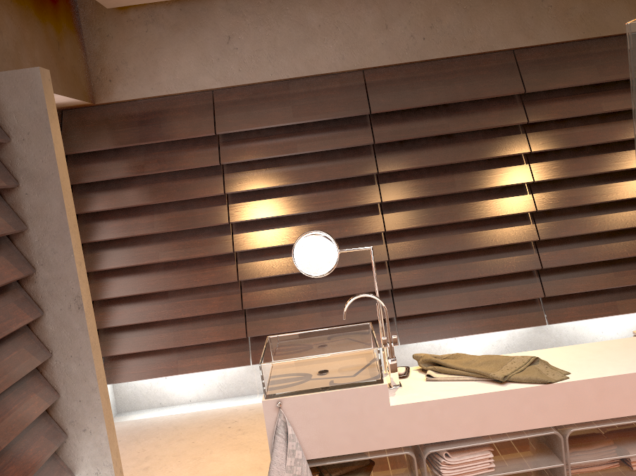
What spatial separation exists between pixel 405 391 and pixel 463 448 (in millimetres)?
284

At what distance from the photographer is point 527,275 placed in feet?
13.5

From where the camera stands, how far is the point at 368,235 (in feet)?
13.4

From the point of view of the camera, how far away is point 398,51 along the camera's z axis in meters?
3.94

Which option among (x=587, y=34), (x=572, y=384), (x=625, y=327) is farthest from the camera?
(x=625, y=327)

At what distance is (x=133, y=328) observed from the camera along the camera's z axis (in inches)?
164

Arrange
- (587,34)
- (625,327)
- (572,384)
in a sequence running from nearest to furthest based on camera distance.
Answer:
(572,384) < (587,34) < (625,327)

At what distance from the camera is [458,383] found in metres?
2.22

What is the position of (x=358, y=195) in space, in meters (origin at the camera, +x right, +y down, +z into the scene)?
(0.26, -0.28, 4.01)

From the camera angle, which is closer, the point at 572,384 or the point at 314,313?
the point at 572,384

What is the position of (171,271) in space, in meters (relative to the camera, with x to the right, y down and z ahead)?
(-0.96, 0.22, 4.10)

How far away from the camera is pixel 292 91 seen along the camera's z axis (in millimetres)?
4005

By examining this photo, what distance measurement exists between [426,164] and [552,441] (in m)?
2.11

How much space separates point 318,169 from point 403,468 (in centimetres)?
217

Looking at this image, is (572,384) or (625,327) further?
(625,327)

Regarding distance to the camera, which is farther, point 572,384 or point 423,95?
point 423,95

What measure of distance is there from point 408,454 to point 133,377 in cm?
252

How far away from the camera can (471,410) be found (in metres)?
2.11

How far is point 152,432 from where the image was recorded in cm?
373

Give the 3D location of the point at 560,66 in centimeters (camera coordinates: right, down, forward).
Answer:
(154, -110, 394)

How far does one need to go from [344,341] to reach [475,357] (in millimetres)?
498

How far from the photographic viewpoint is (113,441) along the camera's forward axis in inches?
113

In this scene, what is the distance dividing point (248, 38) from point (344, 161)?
3.21 feet
